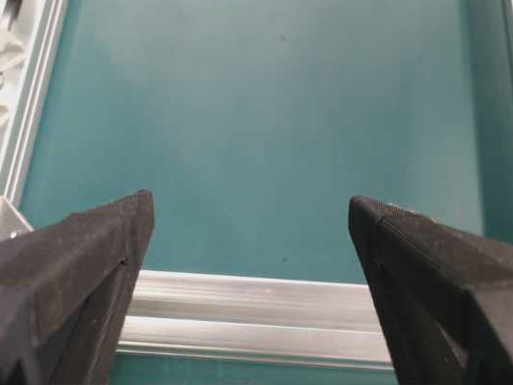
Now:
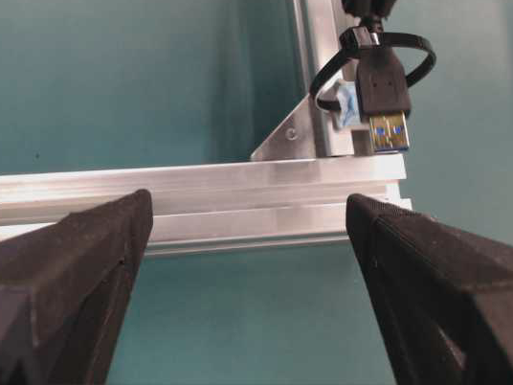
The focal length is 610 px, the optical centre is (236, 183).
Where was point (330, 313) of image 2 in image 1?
out of view
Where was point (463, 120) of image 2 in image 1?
out of view
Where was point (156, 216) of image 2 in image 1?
hidden
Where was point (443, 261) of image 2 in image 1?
on the gripper
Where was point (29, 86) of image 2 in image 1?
[279, 195]
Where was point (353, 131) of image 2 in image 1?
out of view
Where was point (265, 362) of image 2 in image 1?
out of view
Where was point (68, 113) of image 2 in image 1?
[312, 224]
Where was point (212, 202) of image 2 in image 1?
hidden
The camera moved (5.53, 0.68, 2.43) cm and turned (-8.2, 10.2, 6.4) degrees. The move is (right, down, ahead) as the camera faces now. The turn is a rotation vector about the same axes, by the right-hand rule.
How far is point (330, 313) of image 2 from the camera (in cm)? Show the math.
Same point in image 1: out of view, so can't triangulate
Depth: about 24.9 cm
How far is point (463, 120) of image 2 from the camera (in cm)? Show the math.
Same point in image 1: out of view, so can't triangulate
Depth: about 28.3 cm
